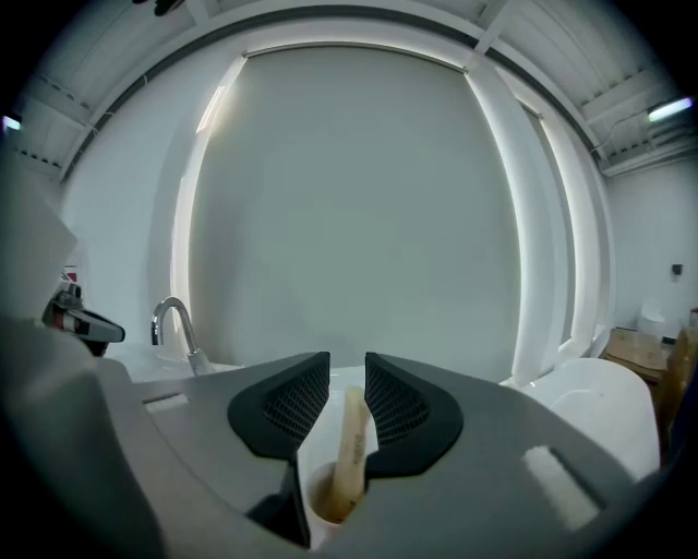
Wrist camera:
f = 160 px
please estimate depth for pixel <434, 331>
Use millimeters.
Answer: 563 mm or so.
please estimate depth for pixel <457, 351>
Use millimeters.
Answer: 575 mm or so.
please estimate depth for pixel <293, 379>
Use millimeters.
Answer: 67 mm or so.
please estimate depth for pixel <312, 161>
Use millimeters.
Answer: 515 mm or so.
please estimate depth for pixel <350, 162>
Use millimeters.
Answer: 526 mm or so.
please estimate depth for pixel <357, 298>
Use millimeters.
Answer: 537 mm or so.
